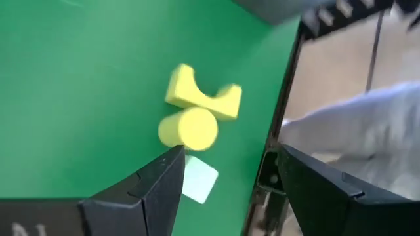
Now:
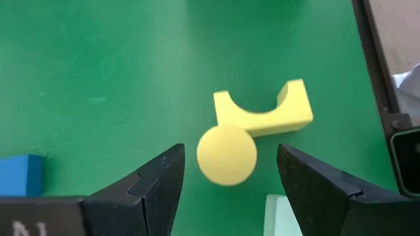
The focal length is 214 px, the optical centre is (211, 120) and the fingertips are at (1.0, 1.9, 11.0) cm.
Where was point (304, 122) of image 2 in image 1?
[229, 117]
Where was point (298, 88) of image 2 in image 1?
[237, 93]
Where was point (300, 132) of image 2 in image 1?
[222, 123]
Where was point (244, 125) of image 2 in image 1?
[192, 98]
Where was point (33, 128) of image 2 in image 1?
out of view
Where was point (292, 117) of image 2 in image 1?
[224, 109]
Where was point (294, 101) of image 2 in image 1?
[230, 100]
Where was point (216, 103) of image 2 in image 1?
[181, 71]
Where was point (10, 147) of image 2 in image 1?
out of view
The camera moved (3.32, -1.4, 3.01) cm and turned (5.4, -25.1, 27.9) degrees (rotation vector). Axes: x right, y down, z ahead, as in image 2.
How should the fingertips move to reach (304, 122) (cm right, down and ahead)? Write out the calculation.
Match in image 1: (229, 117)
Lens distortion: small
With the camera's turn undone = (229, 117) rotated by (-5.4, 25.1, -27.9) degrees = (331, 103)
Disparity in x = 331 - 304 = 27 px
Pixels from centre = 331 - 211 = 120 px
Depth = (focal length × move right - pixels from centre × move ahead) / disparity = (214 × 3.32 - 120 × 3.01) / 27 = (710.48 - 361.2) / 27 = 349.28 / 27 = 12.9 cm
Right of the camera = (x - centre x) × depth / focal length = (304 - 211) × 12.9 / 214 = 5.6 cm
Down from the camera = (y - centre y) × depth / focal length = (122 - 120) × 12.9 / 214 = 0.1 cm
Offset = (right, down, depth) - fingertips = (5.6, 0.1, 12.9) - (1.0, 1.9, 11.0) = (4.6, -1.8, 1.9) cm
Between the fingers? no
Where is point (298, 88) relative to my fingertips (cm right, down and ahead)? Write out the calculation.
Match in image 1: (237, 93)
Lens distortion: small
With the camera's turn undone = (237, 93) rotated by (-5.4, 25.1, -27.9) degrees = (325, 75)
Disparity in x = 325 - 298 = 27 px
Pixels from centre = 325 - 211 = 114 px
Depth = (focal length × move right - pixels from centre × move ahead) / disparity = (214 × 3.32 - 114 × 3.01) / 27 = (710.48 - 343.14) / 27 = 367.34 / 27 = 13.6 cm
Right of the camera = (x - centre x) × depth / focal length = (298 - 211) × 13.6 / 214 = 5.5 cm
Down from the camera = (y - centre y) × depth / focal length = (88 - 120) × 13.6 / 214 = -2.0 cm
Offset = (right, down, depth) - fingertips = (5.5, -2.0, 13.6) - (1.0, 1.9, 11.0) = (4.5, -3.9, 2.6) cm
Between the fingers? no
